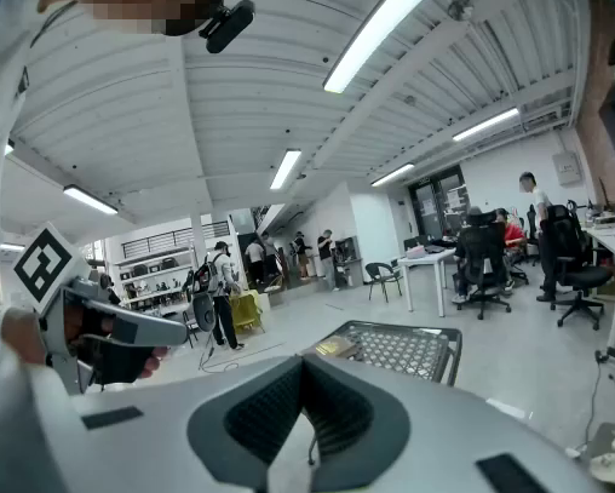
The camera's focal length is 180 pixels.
- How far is pixel (245,331) from where the picture was taken? [meters] Answer in a sentence.
- That's 2.92 metres.
- For this image, is pixel (406,362) less than 0.3 metres away from the camera? Reply YES or NO.
- NO.
- Work out how far the table at (442,334) is from the camera's viewpoint. [meters] Tell me briefly.
- 0.62 metres, roughly.
- Determine whether pixel (311,135) is located at a distance greater than 5 metres from the camera. Reply YES or NO.
- NO.
- Depth estimate for pixel (345,119), please. [meters] Answer in a sentence.
- It's about 2.31 metres away.
- Which is closest to the camera between pixel (349,122) and pixel (297,194)? Answer in a sentence.
- Pixel (349,122) is in front.
- the depth at pixel (434,122)? [meters] Tell me briefly.
- Around 2.52 metres.
